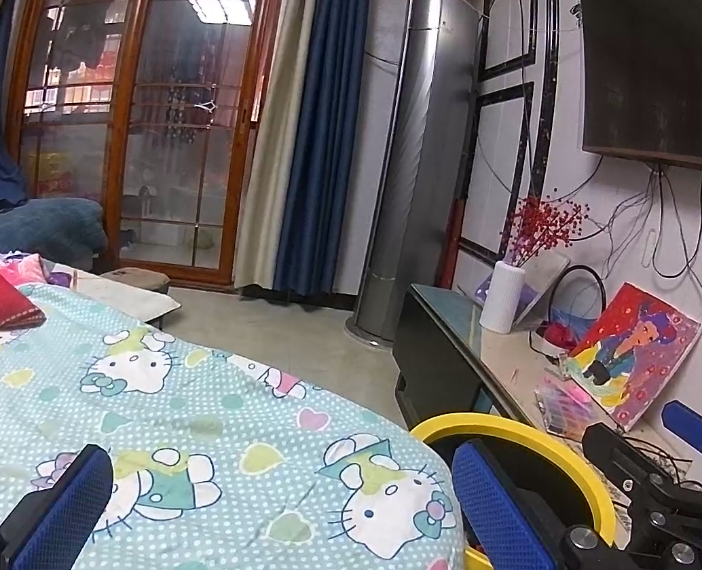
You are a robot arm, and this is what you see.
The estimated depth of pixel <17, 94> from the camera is 1.85 metres.
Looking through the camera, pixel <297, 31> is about 1.87 metres away.
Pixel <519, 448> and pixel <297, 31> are 2.10 metres apart.
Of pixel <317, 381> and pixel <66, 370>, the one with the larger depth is pixel <317, 381>.
